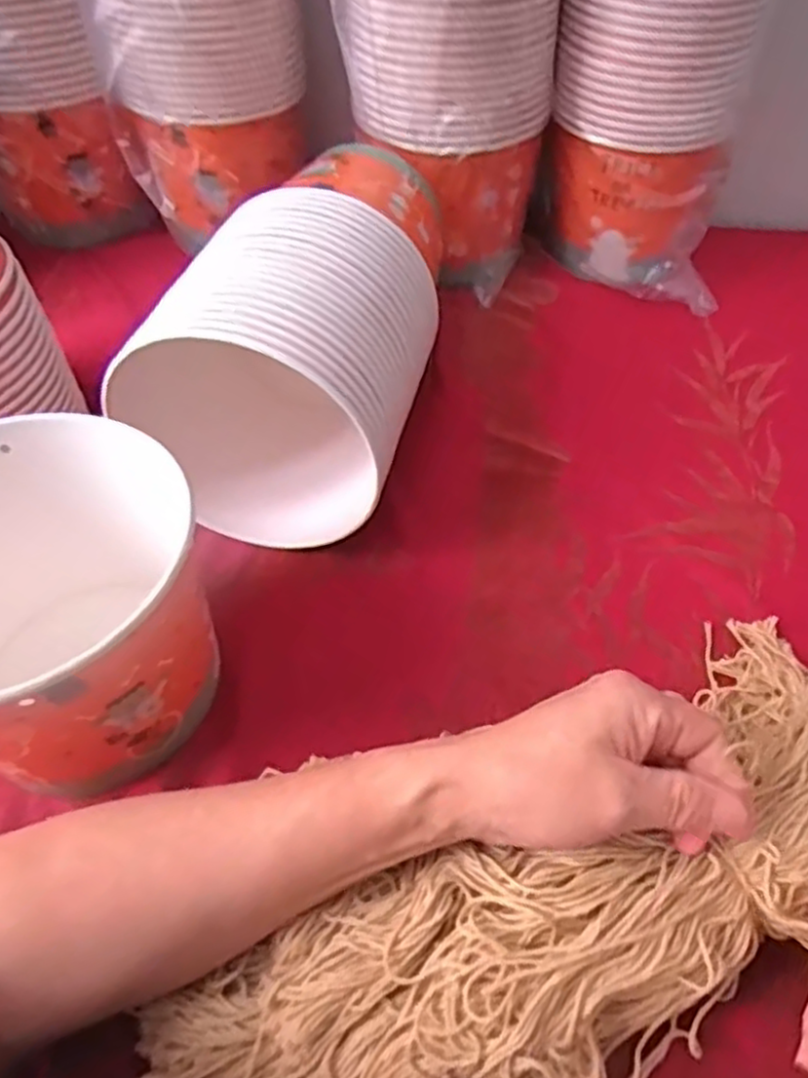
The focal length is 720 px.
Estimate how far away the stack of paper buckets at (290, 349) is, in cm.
51.2
